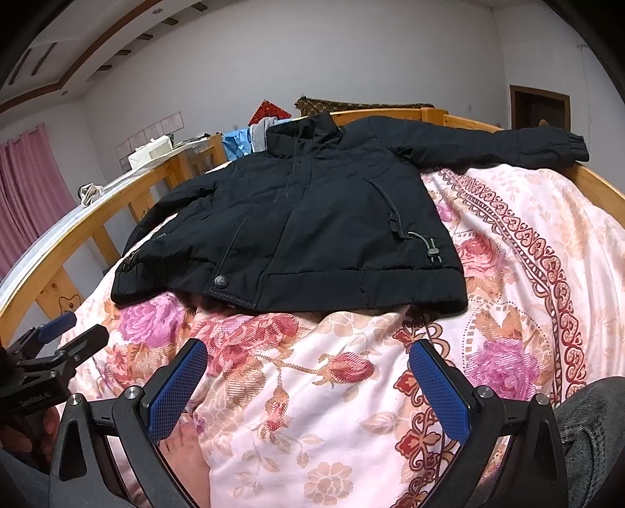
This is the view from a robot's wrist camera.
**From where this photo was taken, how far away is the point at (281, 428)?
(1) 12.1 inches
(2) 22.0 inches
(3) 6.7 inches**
(3)

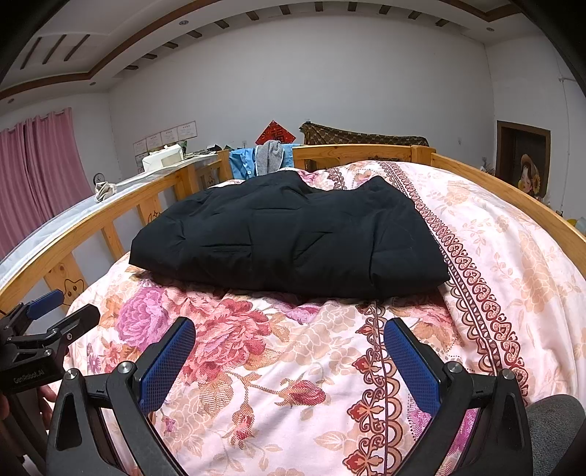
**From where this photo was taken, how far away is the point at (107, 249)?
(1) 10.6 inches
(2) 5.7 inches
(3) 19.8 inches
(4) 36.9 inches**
(3)

